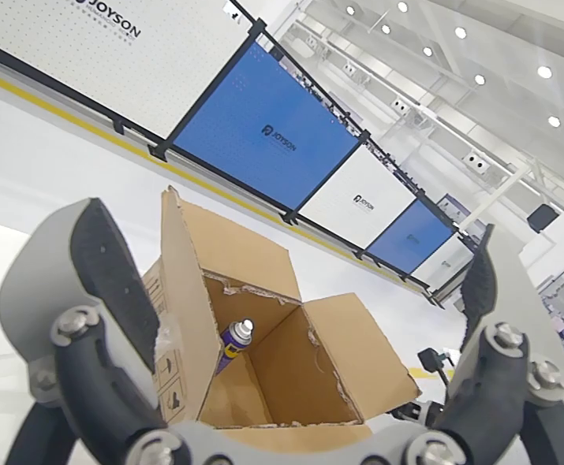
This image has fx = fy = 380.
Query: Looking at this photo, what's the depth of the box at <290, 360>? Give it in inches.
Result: Around 27.2 in
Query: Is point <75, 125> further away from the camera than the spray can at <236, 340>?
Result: Yes
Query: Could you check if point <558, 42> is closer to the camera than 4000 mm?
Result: No
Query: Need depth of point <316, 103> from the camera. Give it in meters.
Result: Around 3.066 m
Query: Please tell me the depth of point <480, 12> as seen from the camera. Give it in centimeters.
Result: Around 873.8 cm
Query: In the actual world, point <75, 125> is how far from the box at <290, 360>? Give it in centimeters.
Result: Around 218.3 cm
